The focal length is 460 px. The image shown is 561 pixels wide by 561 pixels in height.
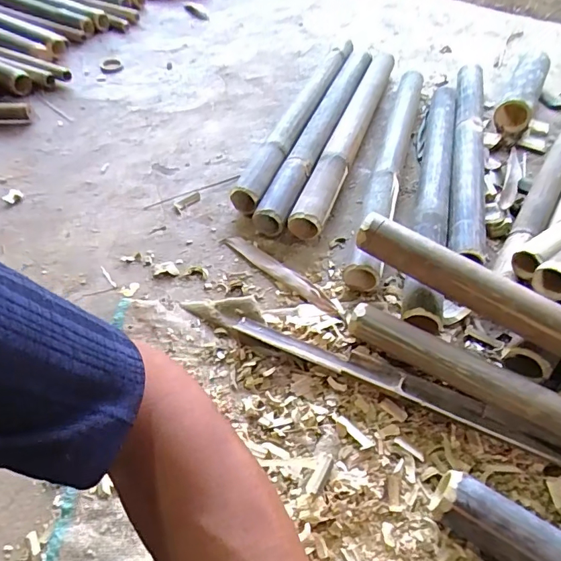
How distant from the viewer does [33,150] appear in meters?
0.903

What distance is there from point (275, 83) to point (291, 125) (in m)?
0.275

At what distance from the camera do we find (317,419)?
1.797 feet

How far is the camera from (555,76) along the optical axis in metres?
1.123

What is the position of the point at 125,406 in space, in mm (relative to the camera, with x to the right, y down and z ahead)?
(-78, 63, 228)

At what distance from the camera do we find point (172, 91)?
3.471 ft

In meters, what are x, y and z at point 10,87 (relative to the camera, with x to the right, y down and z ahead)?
(-0.583, -0.416, 0.992)

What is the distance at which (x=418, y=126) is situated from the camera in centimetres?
95.0

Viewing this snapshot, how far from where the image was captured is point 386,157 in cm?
81.2

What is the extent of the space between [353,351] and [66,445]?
44.5cm

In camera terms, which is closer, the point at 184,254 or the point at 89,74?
the point at 184,254

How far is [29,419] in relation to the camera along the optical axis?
19.3 cm

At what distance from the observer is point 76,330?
0.218 meters

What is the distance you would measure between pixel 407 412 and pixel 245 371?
0.212 metres

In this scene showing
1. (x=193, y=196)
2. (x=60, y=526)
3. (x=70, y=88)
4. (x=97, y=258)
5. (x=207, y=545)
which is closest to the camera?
(x=207, y=545)

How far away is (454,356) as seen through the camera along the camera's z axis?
1.781ft

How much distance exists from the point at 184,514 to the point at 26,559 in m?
0.362

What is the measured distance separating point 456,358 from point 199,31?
3.614ft

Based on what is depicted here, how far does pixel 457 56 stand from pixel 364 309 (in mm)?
921

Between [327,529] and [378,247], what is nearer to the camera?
[327,529]

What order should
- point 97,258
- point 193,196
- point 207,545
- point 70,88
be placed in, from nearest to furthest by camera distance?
point 207,545, point 97,258, point 193,196, point 70,88

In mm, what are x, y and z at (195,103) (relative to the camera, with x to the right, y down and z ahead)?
(-190, -397, 1025)
